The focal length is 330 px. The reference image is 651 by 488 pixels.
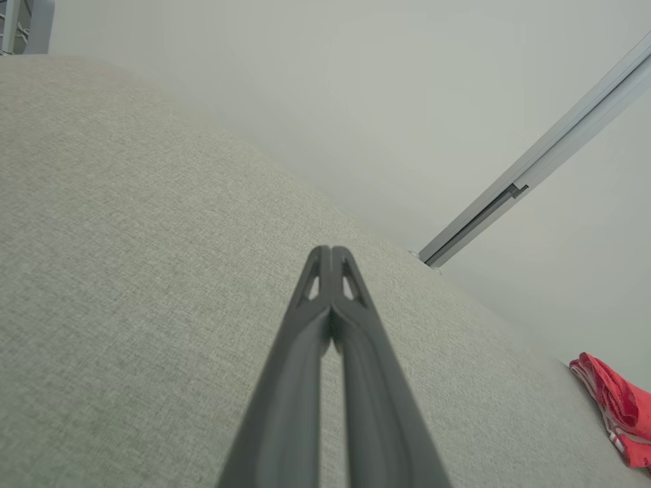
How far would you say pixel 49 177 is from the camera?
8.88 inches

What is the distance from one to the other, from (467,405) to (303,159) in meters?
0.585

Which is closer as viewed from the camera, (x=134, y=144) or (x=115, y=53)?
(x=134, y=144)

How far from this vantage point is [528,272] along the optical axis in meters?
0.757

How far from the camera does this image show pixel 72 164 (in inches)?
9.61

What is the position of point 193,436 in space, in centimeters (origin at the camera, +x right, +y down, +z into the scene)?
(-6.6, 9.6, 16.9)

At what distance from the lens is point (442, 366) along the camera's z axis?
30.7 centimetres

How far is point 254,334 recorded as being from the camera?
22.4 centimetres

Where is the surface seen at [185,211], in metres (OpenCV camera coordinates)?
(-0.112, -0.026, 0.270)

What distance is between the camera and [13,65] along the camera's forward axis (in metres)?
0.304

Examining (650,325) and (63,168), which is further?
(650,325)

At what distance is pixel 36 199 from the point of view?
0.685ft

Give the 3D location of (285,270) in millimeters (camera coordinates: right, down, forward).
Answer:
(-34, 22, 285)

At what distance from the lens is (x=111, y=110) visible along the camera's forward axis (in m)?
0.323

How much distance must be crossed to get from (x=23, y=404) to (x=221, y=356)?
0.296 ft

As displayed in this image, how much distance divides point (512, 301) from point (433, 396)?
2.143 ft

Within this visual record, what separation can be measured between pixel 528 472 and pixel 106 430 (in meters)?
0.317

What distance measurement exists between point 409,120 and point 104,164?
0.548m

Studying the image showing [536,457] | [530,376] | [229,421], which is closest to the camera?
[229,421]

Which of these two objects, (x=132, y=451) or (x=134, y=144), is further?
(x=134, y=144)

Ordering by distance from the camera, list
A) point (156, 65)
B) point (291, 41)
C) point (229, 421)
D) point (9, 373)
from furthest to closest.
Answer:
point (156, 65) > point (291, 41) > point (229, 421) > point (9, 373)

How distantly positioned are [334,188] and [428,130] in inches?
9.27

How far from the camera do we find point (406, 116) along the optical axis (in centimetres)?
64.7
